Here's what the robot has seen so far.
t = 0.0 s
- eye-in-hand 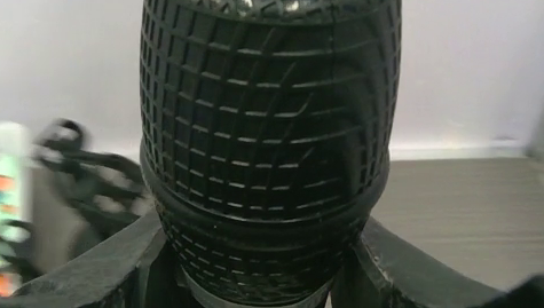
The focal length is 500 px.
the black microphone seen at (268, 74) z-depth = 3 inches.
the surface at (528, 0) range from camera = 24 inches.
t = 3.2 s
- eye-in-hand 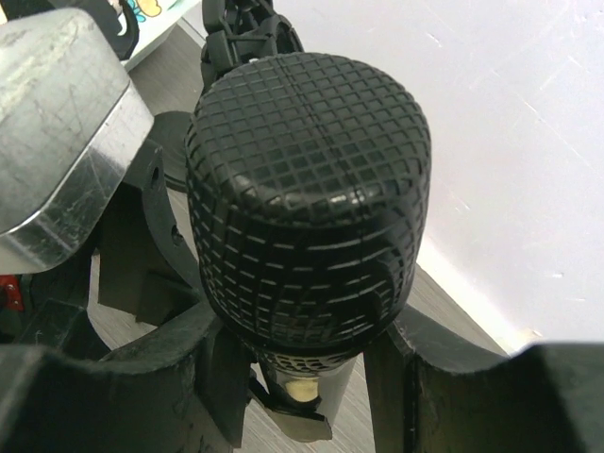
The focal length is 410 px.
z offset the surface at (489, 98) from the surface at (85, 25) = 15 inches.
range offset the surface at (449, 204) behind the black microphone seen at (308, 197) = 19 inches.
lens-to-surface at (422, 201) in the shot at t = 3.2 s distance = 3 inches.
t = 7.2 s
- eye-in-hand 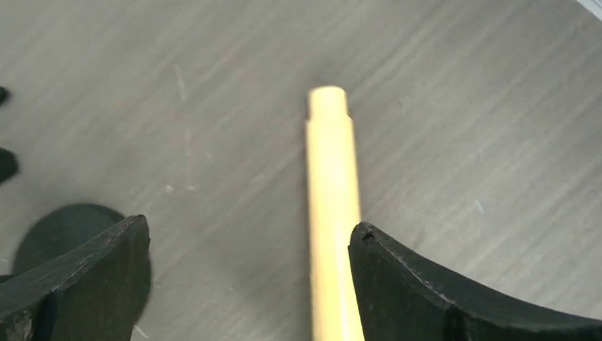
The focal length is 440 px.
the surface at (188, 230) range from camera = 12 inches.
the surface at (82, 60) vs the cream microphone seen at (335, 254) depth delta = 2 inches.
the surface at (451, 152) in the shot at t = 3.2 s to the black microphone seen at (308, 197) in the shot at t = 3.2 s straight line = 19 inches.
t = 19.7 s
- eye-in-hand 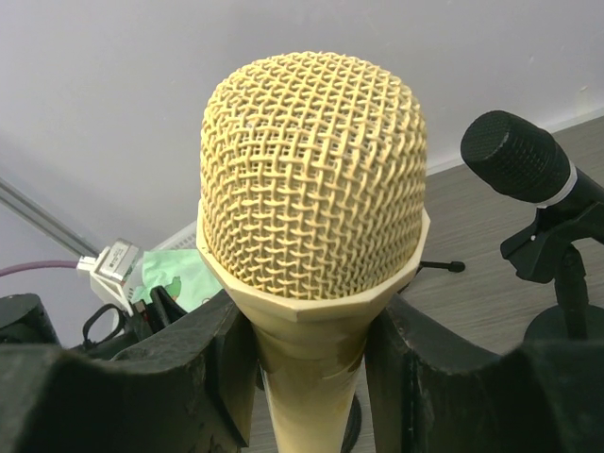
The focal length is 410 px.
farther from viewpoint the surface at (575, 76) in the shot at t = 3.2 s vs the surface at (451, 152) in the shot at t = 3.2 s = The surface at (451, 152) in the shot at t = 3.2 s.
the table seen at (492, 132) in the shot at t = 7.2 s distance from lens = 12 inches.
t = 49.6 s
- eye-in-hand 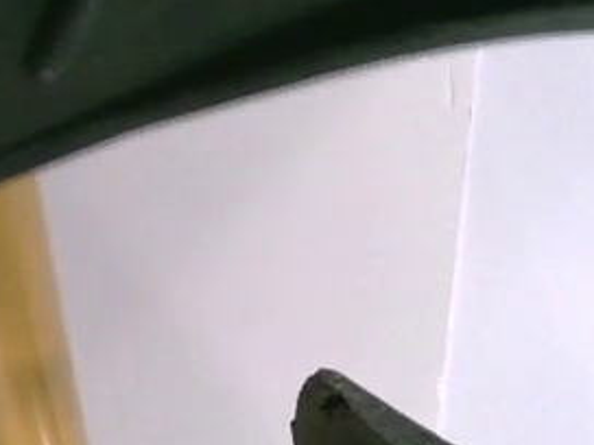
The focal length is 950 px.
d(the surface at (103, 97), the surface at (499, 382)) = 24 inches.
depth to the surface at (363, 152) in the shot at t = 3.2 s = 3 inches.
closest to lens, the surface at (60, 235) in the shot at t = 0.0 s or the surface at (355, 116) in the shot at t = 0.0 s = The surface at (355, 116) in the shot at t = 0.0 s.
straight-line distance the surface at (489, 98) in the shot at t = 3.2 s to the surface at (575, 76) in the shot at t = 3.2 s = 3 inches.
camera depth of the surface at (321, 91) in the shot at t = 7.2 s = 12 inches.
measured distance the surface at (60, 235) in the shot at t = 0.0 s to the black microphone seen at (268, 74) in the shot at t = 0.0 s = 27 inches.
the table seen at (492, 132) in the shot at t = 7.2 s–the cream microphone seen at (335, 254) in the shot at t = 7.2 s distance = 5 inches.
